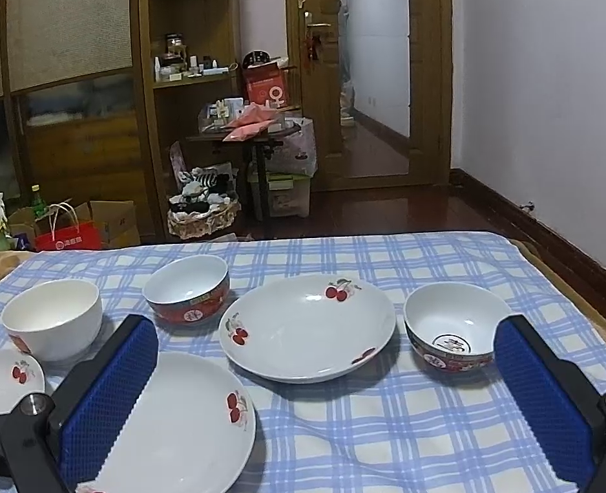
Looking at this photo, what's the depth of the point at (99, 208) (centimetres)? A rough figure will do. Leave out the unit.
141

How far is the point at (31, 93) from where the picture was taken (centimetres)? A rough figure will do. Leave out the unit.
137

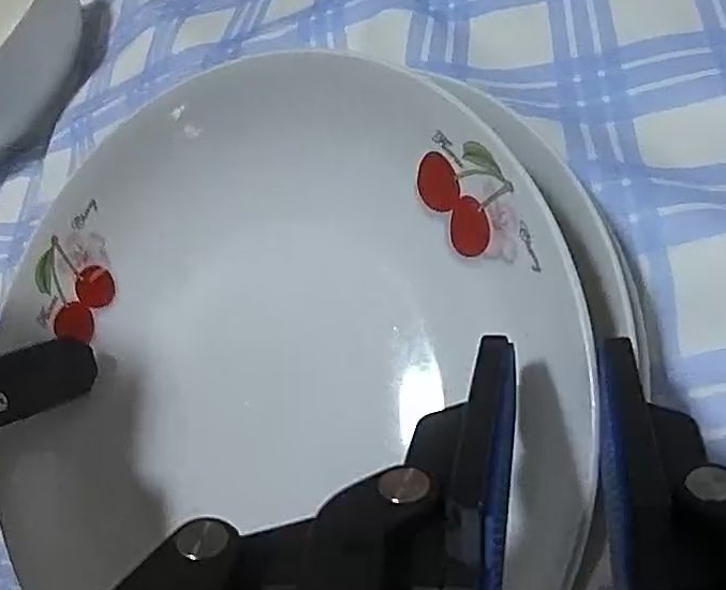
Looking at this photo, what's the depth of the point at (91, 212) (centimetres)? A rough figure will do. Leave out the unit.
20

How far is the point at (483, 395) from where the picture was taken (centimetres)? A rough figure will do. Leave out the unit.
10

